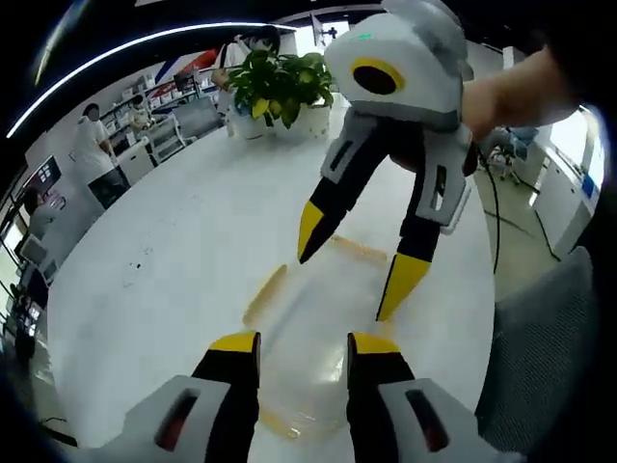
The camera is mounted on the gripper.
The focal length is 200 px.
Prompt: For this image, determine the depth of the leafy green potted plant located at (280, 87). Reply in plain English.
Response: Looking through the camera, the leafy green potted plant located at (280, 87) is about 44.4 cm away.

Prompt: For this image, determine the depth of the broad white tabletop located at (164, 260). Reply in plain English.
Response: Looking through the camera, the broad white tabletop located at (164, 260) is about 31.4 cm away.

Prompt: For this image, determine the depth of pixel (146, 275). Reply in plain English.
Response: Looking through the camera, pixel (146, 275) is about 29.4 cm away.

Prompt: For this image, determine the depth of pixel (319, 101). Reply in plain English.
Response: Looking through the camera, pixel (319, 101) is about 52.4 cm away.

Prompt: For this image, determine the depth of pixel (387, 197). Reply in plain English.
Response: Looking through the camera, pixel (387, 197) is about 36.1 cm away.

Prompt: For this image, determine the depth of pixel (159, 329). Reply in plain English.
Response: Looking through the camera, pixel (159, 329) is about 22.2 cm away.

